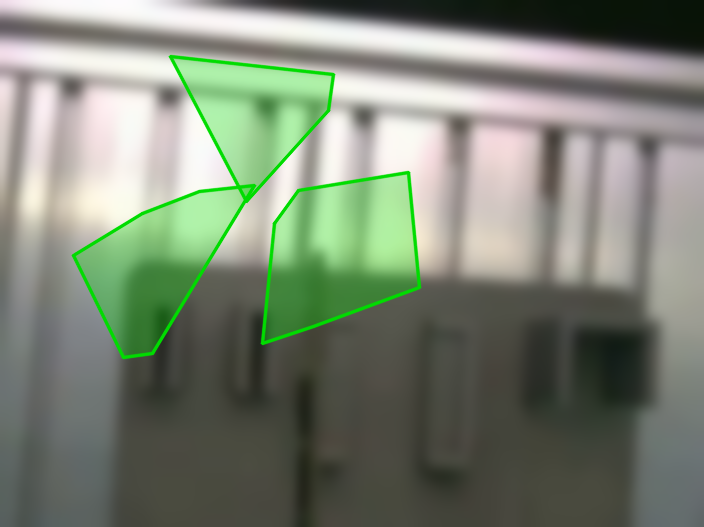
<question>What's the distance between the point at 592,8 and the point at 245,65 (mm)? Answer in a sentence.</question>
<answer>The 3D distance between the point at 592,8 and the point at 245,65 comes to 995 mm.</answer>
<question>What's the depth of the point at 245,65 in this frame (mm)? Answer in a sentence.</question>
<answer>Along the camera's viewing axis, the point at 245,65 is 420 mm out.</answer>
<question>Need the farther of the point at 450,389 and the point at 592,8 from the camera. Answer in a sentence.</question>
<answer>Between the point at 450,389 and the point at 592,8, the more distant from the lens is the point at 592,8.</answer>
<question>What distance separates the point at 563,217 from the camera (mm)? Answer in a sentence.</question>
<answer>The distance from the camera to the point at 563,217 is 433 mm.</answer>
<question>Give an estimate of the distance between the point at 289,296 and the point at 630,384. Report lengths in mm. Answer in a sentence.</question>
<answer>The real-world distance between the point at 289,296 and the point at 630,384 is approximately 134 mm.</answer>
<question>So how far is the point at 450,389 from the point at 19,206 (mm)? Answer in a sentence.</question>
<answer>The point at 450,389 and the point at 19,206 are 187 mm apart.</answer>
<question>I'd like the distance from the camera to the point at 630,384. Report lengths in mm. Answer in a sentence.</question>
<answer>The distance from the camera to the point at 630,384 is 399 mm.</answer>
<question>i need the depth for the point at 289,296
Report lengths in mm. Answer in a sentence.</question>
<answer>The point at 289,296 has a depth from the camera of 401 mm.</answer>
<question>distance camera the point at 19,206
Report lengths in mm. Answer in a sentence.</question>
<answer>The distance from the camera to the point at 19,206 is 401 mm.</answer>
